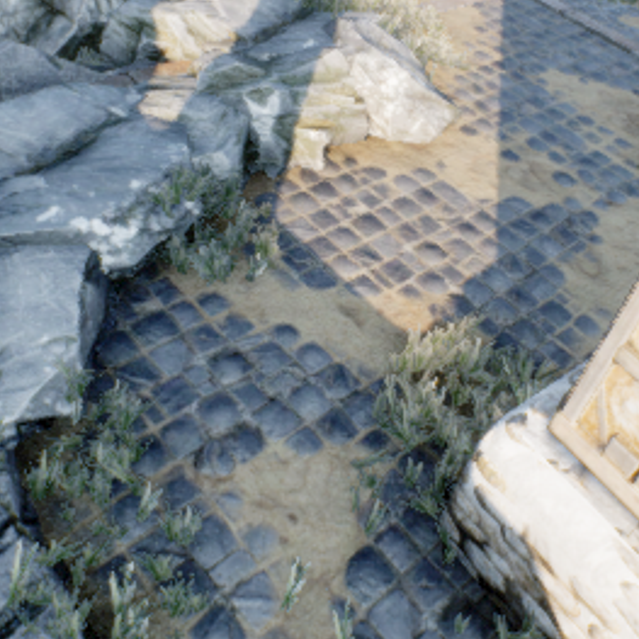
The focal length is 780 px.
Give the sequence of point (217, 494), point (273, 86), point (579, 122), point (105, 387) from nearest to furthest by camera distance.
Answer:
point (217, 494)
point (105, 387)
point (273, 86)
point (579, 122)

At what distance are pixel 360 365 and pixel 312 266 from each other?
0.95 metres

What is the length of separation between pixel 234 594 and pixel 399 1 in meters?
7.19

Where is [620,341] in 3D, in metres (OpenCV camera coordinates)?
(1.31, 0.07, 3.38)

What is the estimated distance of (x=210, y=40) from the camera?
7.57 meters

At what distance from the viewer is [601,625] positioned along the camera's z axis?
381 centimetres

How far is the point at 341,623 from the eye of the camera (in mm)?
4019

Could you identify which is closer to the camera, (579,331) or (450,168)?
(579,331)

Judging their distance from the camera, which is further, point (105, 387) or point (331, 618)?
point (105, 387)

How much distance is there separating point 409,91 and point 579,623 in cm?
475

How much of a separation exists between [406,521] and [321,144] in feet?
10.8

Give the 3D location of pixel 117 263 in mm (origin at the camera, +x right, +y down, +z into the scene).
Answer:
(-1336, -414, 5280)

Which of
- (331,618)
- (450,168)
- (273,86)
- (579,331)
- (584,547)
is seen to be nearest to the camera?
(584,547)

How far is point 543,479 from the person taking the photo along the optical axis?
381 centimetres

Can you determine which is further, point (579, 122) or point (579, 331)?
point (579, 122)

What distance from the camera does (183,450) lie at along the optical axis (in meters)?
4.67

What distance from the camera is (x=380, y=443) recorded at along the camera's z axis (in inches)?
195

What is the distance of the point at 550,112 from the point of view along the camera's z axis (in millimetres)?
8153

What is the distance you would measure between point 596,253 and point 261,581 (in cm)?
402

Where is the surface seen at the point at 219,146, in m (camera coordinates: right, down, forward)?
(-0.79, -1.42, 6.16)

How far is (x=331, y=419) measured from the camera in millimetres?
4997

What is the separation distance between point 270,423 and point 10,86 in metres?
3.80

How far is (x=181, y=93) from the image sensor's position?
6599mm
